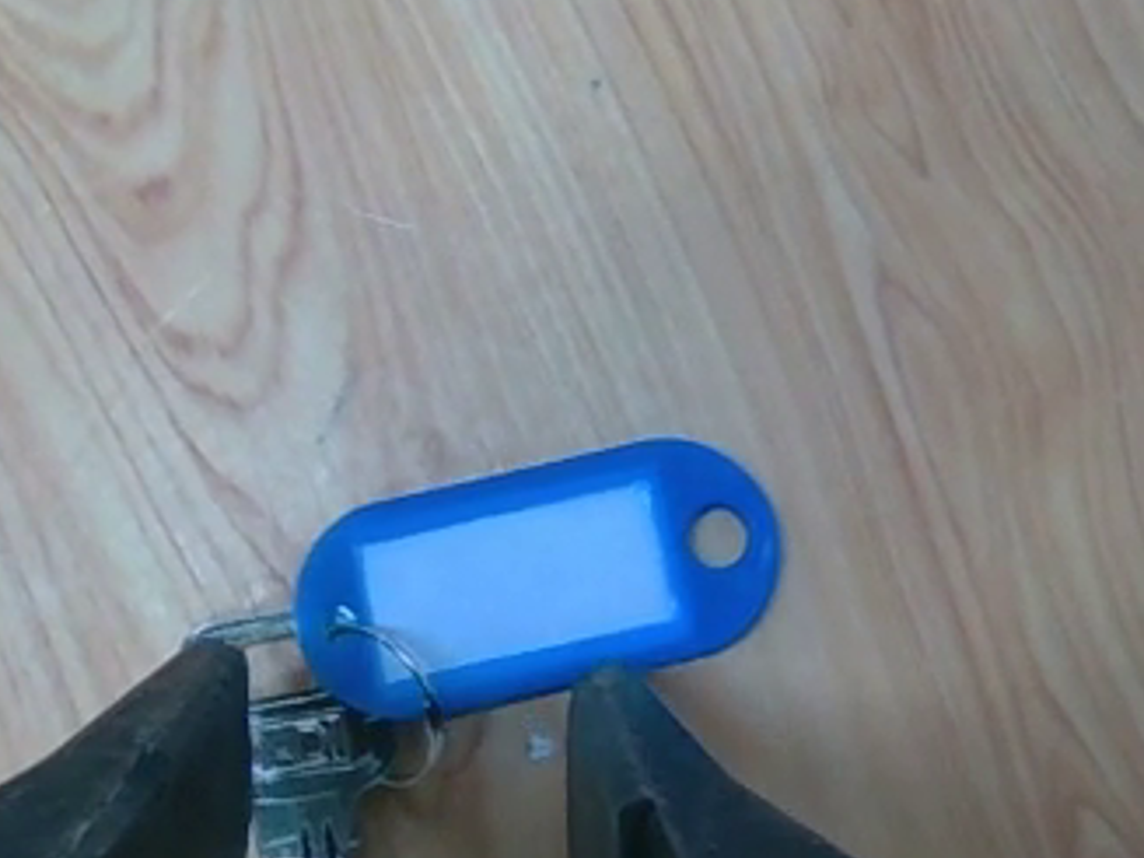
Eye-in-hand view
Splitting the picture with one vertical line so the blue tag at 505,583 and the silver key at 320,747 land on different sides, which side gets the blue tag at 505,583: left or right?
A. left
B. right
B
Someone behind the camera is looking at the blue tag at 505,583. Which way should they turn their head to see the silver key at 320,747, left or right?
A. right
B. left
B
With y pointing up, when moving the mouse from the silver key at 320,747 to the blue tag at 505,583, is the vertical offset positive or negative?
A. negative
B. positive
B
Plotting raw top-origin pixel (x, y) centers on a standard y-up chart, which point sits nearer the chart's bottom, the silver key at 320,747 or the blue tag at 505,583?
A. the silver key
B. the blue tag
B
